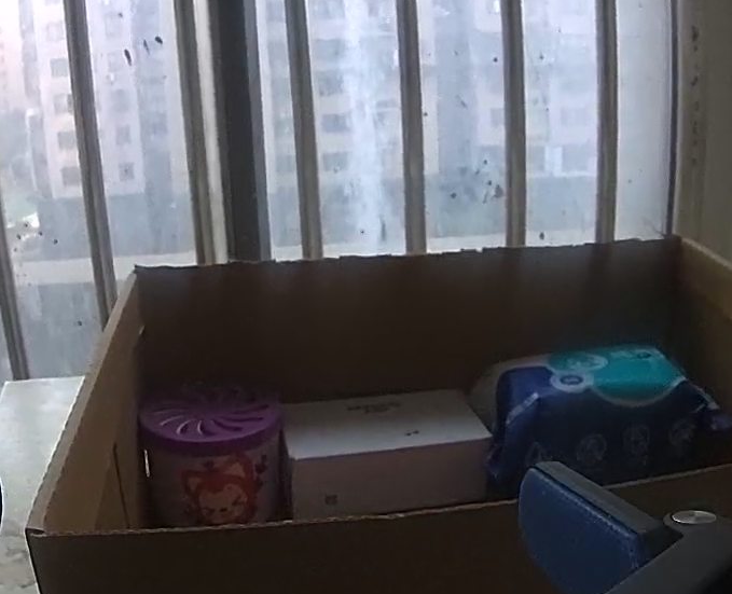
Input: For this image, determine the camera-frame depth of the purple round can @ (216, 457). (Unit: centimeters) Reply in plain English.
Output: The distance from the camera to the purple round can @ (216, 457) is 31.9 centimeters.
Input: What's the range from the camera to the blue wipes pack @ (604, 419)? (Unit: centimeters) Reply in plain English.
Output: From the lens, the blue wipes pack @ (604, 419) is about 33.2 centimeters away.
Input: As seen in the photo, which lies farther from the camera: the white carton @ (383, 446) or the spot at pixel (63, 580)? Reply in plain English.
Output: Seen from the camera, of the white carton @ (383, 446) and the spot at pixel (63, 580) the further one is the white carton @ (383, 446).
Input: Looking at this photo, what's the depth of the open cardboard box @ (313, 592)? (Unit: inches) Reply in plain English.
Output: Measured from the camera, the open cardboard box @ (313, 592) is 7.2 inches away.
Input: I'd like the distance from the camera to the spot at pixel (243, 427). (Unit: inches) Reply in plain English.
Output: Along the camera's viewing axis, the spot at pixel (243, 427) is 12.9 inches out.
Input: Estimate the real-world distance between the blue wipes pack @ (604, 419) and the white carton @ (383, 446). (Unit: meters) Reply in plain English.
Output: The distance from the blue wipes pack @ (604, 419) to the white carton @ (383, 446) is 0.095 meters.
